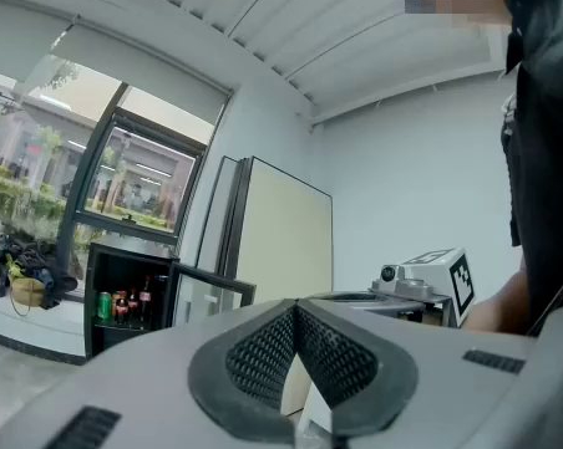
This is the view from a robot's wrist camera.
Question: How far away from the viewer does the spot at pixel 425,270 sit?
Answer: 6.2 in.

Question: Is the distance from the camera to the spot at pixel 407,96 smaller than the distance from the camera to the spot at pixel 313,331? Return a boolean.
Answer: False

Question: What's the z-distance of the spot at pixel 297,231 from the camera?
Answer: 55.3 in.

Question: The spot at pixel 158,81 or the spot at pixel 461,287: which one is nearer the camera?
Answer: The spot at pixel 461,287.

